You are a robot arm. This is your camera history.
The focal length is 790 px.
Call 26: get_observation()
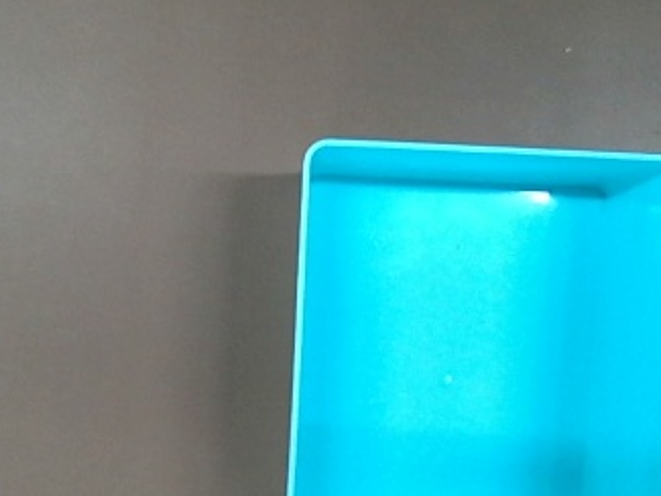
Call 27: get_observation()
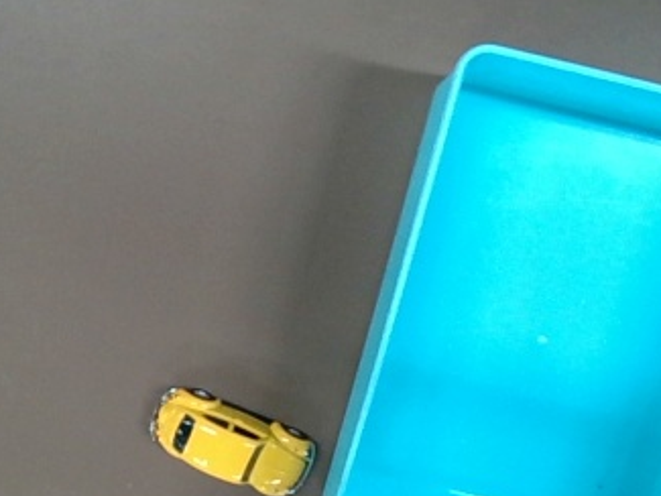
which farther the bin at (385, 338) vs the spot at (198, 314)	The spot at (198, 314).
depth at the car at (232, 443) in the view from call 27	50.5 cm.
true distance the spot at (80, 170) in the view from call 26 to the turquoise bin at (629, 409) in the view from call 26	41.8 cm.
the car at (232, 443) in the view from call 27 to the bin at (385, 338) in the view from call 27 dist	14.5 cm.
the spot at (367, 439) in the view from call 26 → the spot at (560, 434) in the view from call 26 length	14.5 cm.
